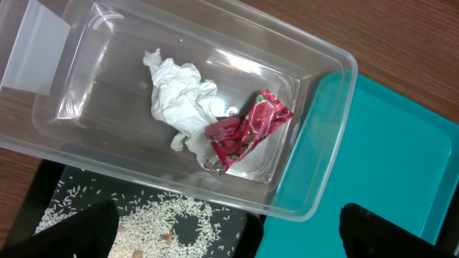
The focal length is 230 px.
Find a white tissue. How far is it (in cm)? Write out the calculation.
Position in the image: (182, 96)
Edge pixels: (151, 113), (211, 103)
Apparent size = √((211 - 151)² + (113 - 103)²) = 61 px
Physical size ≈ 7.1 cm
Distance = focal length × physical size / apparent size = 230 × 7.1 / 61 = 26.8 cm
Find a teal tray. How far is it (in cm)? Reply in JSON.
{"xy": [394, 175], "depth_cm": 38.5}
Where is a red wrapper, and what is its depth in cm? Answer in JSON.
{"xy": [237, 133], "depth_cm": 28.8}
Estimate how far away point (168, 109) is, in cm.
25.8
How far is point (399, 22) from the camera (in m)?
0.38
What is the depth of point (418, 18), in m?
0.39
